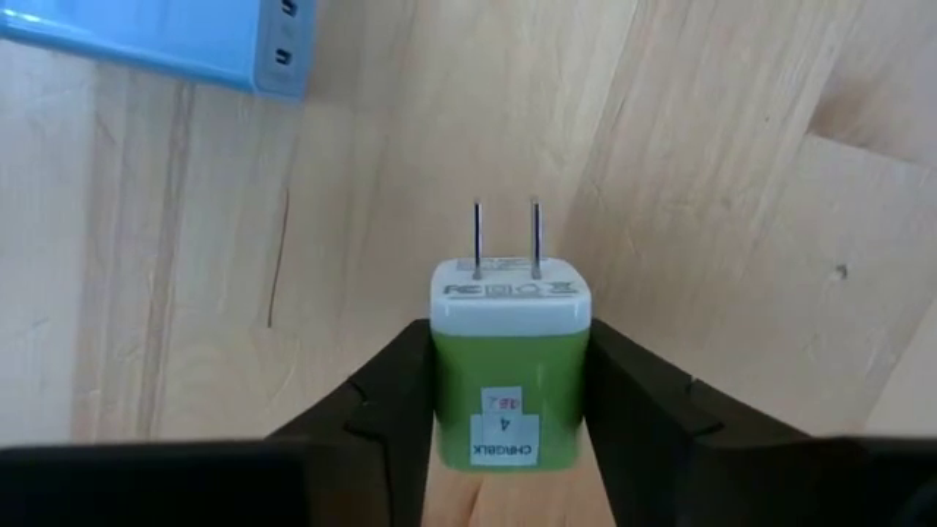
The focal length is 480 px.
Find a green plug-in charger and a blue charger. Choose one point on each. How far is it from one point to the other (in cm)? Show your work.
Green plug-in charger: pixel (508, 302), depth ≈ 8.6 cm
Blue charger: pixel (229, 43), depth ≈ 8.3 cm
Difference across the image ≈ 6.7 cm
Depth difference = 8.6 - 8.3 = 0.3 cm
Total distance = √(difference across the image² + depth difference²) = √(6.7² + 0.3²) = 6.7 cm
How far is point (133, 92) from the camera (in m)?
0.11
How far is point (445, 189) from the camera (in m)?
0.11
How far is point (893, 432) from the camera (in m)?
0.13
